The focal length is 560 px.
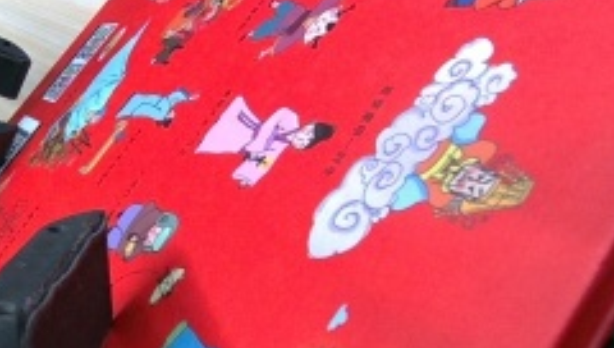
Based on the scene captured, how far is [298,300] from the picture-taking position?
81 millimetres

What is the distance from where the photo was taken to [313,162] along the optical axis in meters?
0.104

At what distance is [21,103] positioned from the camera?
26.5 cm

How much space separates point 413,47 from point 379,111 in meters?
0.015

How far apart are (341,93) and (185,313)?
0.051 m

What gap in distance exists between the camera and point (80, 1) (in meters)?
0.294

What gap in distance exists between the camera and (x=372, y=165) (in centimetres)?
9.6

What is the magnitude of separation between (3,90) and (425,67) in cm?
19.9

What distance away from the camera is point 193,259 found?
4.09 inches

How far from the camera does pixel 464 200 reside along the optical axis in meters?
0.074

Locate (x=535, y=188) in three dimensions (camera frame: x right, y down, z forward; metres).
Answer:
(0.030, 0.002, 0.076)

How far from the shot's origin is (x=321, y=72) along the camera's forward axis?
0.382ft

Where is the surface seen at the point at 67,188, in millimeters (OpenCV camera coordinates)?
(-70, 4, 156)

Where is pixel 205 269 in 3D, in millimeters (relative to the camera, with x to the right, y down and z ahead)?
(-19, 18, 102)

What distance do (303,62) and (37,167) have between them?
119mm

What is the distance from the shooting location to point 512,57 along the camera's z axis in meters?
0.089
